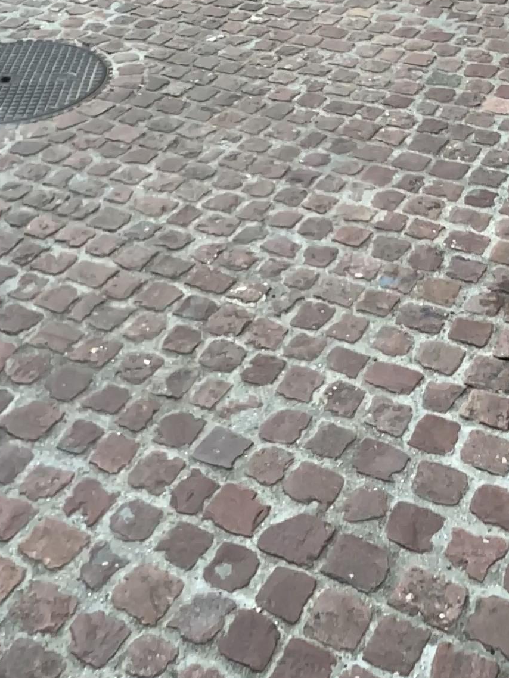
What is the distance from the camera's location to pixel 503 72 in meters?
3.14

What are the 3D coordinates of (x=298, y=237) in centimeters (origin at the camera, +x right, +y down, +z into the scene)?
(11, -26, 241)

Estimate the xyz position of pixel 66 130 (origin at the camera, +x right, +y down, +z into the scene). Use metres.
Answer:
(-0.58, -0.64, 2.92)

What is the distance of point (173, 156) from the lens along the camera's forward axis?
2.76 meters

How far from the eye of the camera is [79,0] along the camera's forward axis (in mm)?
3821

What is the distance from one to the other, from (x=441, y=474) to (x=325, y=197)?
100 centimetres

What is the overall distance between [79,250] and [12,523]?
0.86m

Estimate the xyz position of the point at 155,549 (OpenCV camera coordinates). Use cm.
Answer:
(-17, 36, 168)

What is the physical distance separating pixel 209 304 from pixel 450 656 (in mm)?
989

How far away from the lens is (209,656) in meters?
1.52

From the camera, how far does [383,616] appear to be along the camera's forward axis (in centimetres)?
157

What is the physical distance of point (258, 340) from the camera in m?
2.11

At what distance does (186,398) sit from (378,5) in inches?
89.4

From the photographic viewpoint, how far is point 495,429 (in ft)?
6.17

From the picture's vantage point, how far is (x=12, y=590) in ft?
5.35

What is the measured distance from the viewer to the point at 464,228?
2.42 metres
